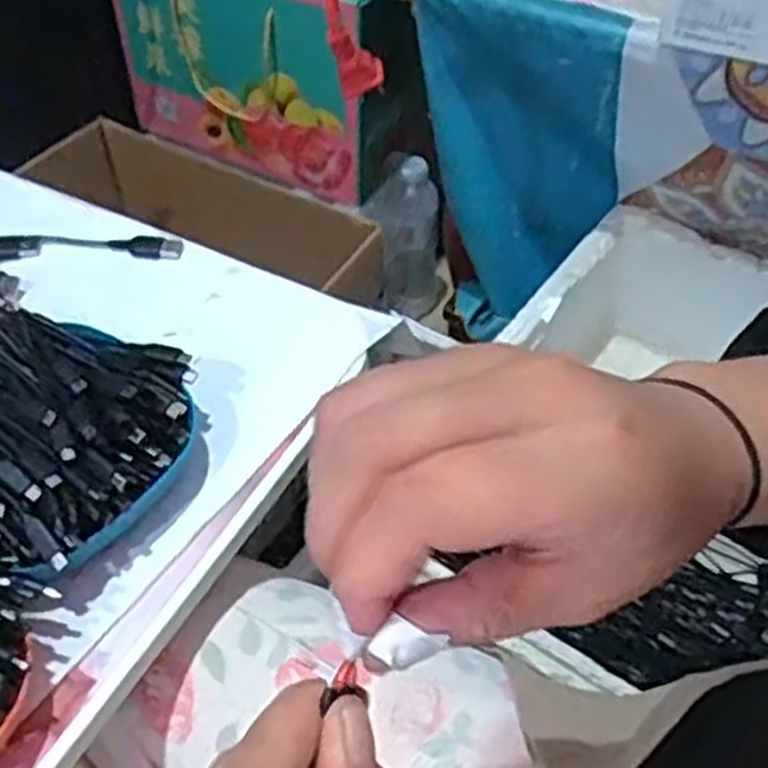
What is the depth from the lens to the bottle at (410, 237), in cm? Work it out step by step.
Edge pixels: (391, 162), (426, 315)
Real size parallel to the image plane: about 19.8 cm
Size in the image = sqrt((426 - 391)^2 + (315 - 162)^2) = 157 px
Focal length: about 950 px
Distance from the camera = focal length * real size / size in the image = 950 * 19.8 / 157 = 119.8 cm
